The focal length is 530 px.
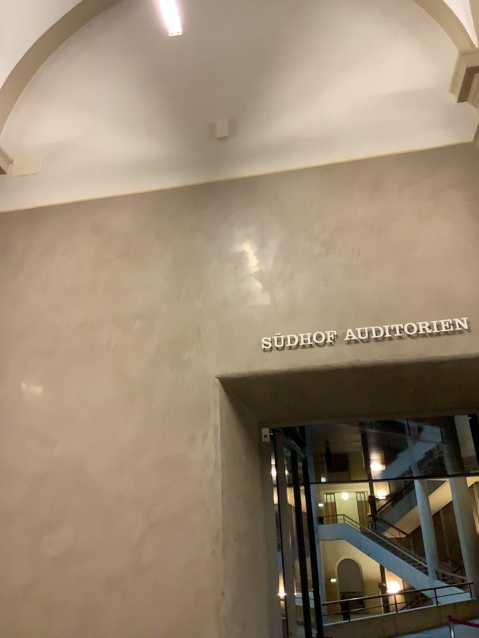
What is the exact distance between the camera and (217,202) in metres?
3.80

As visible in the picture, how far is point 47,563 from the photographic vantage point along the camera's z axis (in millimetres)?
3025

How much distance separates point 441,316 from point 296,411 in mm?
1116

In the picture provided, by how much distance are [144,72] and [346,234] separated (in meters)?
2.32

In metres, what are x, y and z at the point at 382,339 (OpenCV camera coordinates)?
(0.86, 0.16, 3.17)

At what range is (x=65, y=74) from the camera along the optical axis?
15.2 ft

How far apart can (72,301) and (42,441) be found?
0.95 meters

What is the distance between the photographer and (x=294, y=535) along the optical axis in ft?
11.9

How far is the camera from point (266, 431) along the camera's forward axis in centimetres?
368

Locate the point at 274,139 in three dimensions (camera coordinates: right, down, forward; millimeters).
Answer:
(265, -1273, 3916)

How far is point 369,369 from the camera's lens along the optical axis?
125 inches

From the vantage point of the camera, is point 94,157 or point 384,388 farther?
point 94,157

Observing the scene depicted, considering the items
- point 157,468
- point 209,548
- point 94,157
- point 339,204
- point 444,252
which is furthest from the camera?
point 94,157

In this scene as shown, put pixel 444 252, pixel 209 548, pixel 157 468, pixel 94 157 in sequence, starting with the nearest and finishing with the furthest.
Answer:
pixel 209 548 → pixel 157 468 → pixel 444 252 → pixel 94 157

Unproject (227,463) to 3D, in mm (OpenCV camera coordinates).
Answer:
(-69, 920, 3232)

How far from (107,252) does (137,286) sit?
39 centimetres

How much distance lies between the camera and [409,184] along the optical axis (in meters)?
3.56

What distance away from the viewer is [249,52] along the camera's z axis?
170 inches

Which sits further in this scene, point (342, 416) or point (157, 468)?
point (342, 416)

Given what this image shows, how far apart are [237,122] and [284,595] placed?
11.0 ft

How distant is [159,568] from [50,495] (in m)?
0.81

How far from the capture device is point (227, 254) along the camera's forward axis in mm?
3607

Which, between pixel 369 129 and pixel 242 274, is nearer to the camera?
pixel 242 274
